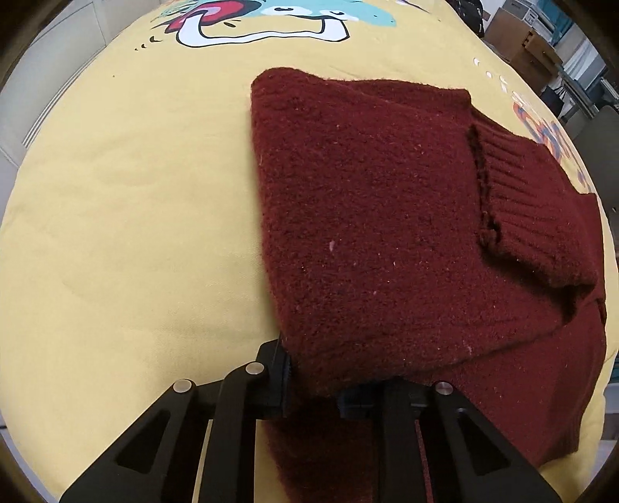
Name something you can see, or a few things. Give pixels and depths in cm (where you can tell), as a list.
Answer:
- yellow printed cloth (128,216): 11.4 cm
- dark red knitted sweater (368,216)

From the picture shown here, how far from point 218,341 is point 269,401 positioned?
52 millimetres

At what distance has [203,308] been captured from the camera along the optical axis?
0.108m

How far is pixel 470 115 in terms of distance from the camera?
0.142m

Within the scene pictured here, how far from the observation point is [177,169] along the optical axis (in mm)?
124

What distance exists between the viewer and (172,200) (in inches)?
4.68

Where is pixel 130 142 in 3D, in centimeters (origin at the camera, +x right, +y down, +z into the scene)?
(-13.9, -9.3, 12.7)

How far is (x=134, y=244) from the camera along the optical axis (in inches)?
4.37

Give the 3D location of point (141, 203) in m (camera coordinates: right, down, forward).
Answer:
(-0.105, -0.037, 0.117)

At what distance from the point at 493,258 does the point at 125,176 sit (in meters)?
0.248

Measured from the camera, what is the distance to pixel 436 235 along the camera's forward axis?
0.110m

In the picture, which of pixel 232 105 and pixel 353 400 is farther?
pixel 232 105

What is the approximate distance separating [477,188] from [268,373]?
159 mm

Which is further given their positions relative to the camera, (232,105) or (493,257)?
(232,105)

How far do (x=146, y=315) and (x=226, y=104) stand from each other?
152 mm

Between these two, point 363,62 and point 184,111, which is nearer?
point 184,111

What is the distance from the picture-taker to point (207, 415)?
0.200ft

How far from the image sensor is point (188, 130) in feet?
0.433
